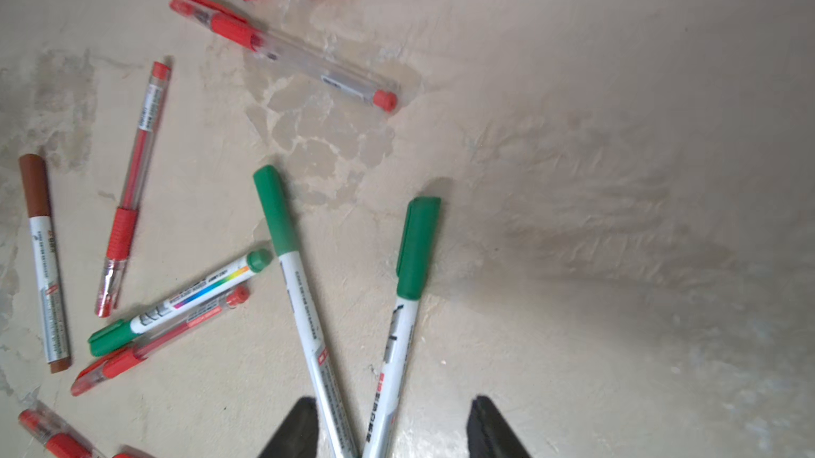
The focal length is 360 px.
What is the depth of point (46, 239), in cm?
25.0
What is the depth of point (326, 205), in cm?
17.8
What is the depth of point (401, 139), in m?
0.165
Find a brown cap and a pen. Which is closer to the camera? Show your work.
Brown cap: at (33, 164), depth ≈ 25.2 cm
Pen: at (214, 16), depth ≈ 19.4 cm
Compare the depths: 19.4 < 25.2
Answer: pen
